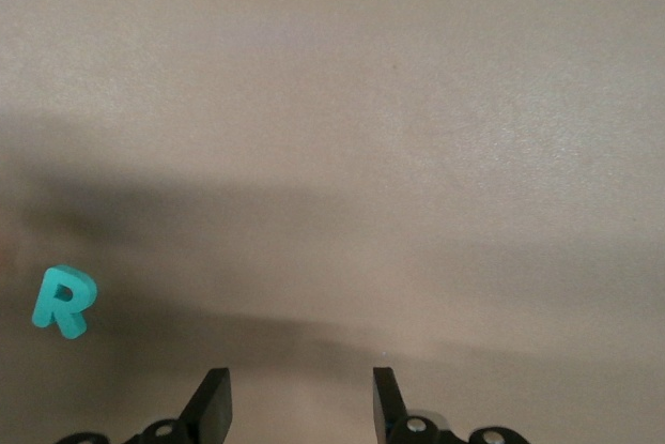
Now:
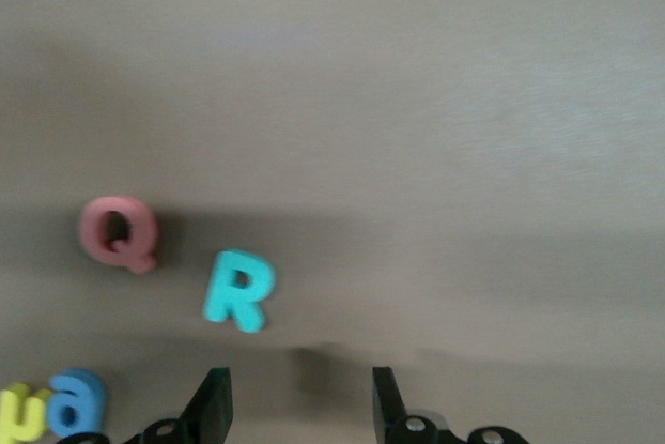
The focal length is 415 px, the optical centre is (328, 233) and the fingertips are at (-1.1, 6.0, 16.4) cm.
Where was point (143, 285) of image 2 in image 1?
out of view
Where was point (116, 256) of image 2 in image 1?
out of view
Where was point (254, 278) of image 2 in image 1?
[76, 292]
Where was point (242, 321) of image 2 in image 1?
[64, 328]
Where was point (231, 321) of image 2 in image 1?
[56, 327]
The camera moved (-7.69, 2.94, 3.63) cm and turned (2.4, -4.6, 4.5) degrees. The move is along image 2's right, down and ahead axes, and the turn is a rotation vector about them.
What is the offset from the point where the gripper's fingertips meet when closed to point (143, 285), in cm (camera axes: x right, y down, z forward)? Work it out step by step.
Match in image 1: out of view, so can't triangulate
Depth ~ 19.7 cm
Right of the camera = (x - centre x) * depth / focal length = (143 - 328) * 19.7 / 415 = -8.8 cm
Down from the camera = (y - centre y) * depth / focal length = (285 - 233) * 19.7 / 415 = 2.5 cm
Offset = (right, down, depth) - fingertips = (-8.8, 2.5, 19.7) - (-1.1, 6.0, 16.4) = (-7.7, -3.5, 3.3) cm
Between the fingers? no
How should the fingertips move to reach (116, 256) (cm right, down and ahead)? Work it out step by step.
Match in image 1: out of view, so can't triangulate
Depth ~ 18.7 cm
Right of the camera ~ -9.7 cm
Down from the camera ~ 1.0 cm
Offset = (right, down, depth) - fingertips = (-9.7, 1.0, 18.7) - (-1.1, 6.0, 16.4) = (-8.6, -5.0, 2.3) cm
Between the fingers? no
